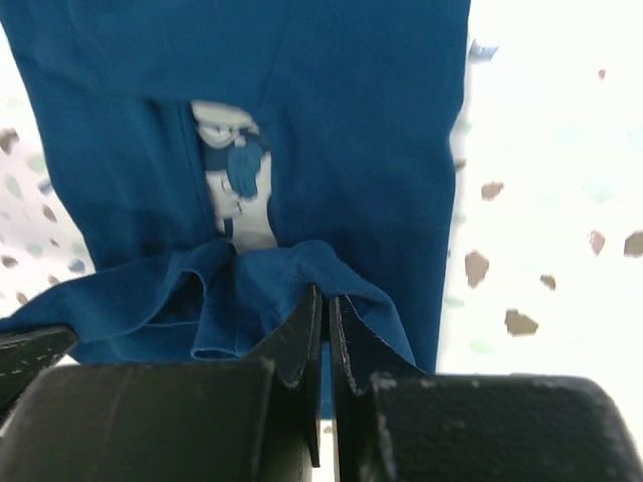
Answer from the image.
How much farther off is the point at [313, 233] than the point at [308, 84], in cm?
approx. 3.1 centimeters
need distance the point at [315, 321] to the point at [308, 84]
Report lengths in cm.
approx. 11.5 centimeters
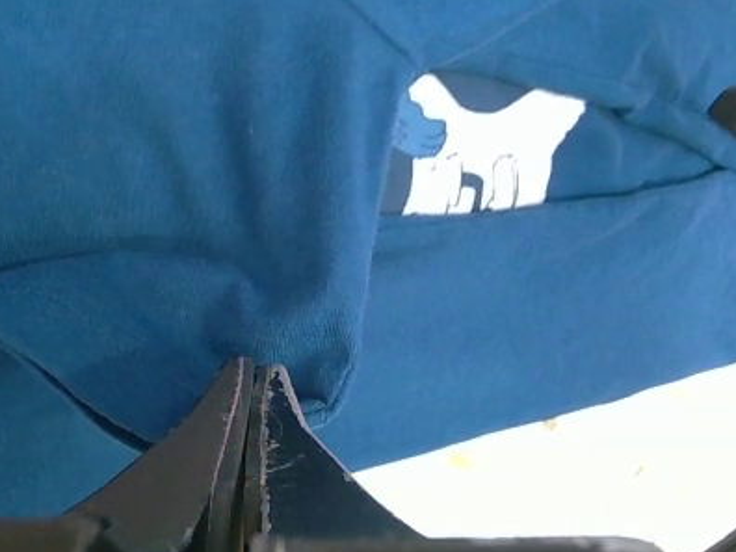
How much farther off is the point at [127, 342] than the point at [188, 474], in cm?
approx. 8.9 centimeters
need distance the point at [127, 342] to the point at [129, 460]
Report lengths in cm.
approx. 3.8 centimeters
